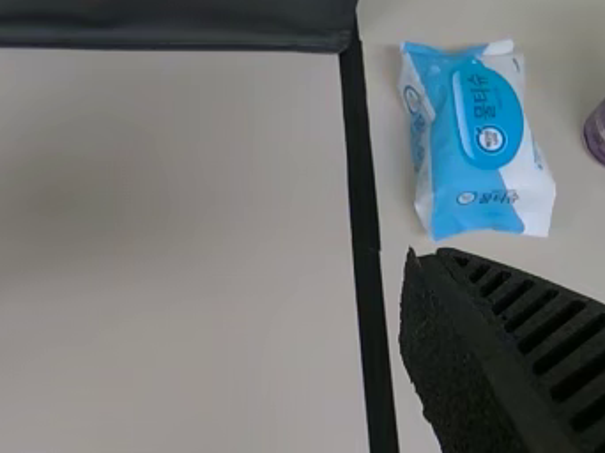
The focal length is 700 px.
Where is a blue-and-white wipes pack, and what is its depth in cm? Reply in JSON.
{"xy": [485, 177], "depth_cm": 44.2}
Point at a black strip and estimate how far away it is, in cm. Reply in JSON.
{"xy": [356, 112], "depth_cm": 51.6}
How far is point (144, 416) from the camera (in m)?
0.421
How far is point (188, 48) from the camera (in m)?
0.533
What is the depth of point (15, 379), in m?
0.430
